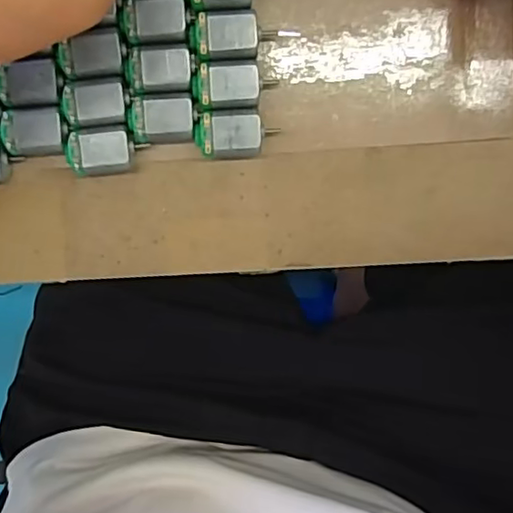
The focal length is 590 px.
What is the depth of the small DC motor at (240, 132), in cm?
24.4
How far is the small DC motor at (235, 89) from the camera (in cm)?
24.1
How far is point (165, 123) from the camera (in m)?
0.24
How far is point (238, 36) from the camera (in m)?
0.23
